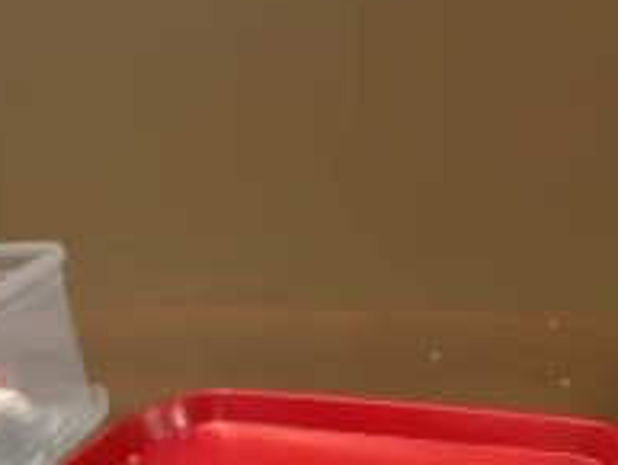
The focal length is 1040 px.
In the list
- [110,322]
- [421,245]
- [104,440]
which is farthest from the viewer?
[110,322]

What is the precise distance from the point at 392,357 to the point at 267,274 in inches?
5.93

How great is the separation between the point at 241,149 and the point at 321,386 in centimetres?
19.1

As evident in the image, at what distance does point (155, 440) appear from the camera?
58.6 cm

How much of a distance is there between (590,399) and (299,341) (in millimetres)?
221

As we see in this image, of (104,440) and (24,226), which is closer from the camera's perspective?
(104,440)

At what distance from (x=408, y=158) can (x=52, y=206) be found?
0.970 feet

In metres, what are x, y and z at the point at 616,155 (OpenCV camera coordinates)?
(0.183, -0.046, 0.605)

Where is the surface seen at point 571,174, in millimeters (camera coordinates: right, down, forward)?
(160, -35, 622)

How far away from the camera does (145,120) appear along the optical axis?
759 mm

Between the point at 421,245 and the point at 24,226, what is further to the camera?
the point at 24,226

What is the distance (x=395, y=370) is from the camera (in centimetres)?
61.3

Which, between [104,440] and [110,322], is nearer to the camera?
[104,440]

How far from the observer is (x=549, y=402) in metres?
0.538

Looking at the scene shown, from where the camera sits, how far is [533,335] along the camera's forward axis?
0.624 m

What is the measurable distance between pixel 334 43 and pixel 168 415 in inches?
9.85

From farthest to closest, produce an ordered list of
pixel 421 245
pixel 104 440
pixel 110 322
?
pixel 110 322
pixel 421 245
pixel 104 440

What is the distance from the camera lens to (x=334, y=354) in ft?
2.140

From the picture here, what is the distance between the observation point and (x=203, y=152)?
74.6 cm

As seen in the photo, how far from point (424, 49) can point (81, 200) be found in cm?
30.1

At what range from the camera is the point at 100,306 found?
0.827 metres

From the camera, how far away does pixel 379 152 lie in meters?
0.681

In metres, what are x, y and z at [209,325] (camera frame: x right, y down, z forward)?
(-0.065, 0.066, 0.745)
